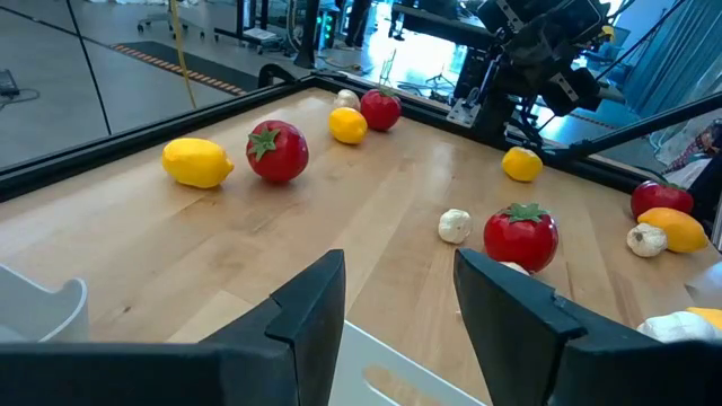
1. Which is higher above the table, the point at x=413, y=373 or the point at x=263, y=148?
The point at x=413, y=373.
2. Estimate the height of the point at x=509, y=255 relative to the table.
29 mm.
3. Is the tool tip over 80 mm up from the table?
Yep.
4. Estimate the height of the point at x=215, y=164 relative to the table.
32 mm.
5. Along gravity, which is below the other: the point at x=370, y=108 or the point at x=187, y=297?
The point at x=187, y=297.
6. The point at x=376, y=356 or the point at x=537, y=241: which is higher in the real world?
The point at x=376, y=356.
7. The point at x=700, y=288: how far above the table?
0 mm.
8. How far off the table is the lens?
228 mm.
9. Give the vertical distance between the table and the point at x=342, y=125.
30 mm.
